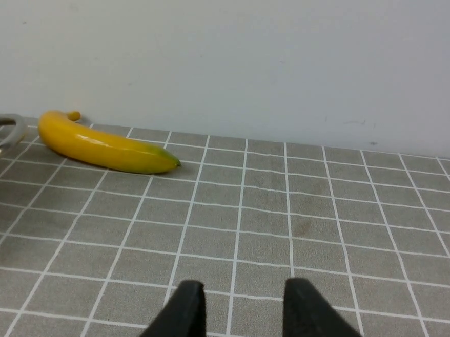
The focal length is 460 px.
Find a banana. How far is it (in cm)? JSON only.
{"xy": [116, 152], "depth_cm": 48.8}
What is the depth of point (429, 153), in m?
0.602
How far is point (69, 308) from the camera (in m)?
0.333
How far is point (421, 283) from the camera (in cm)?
38.2
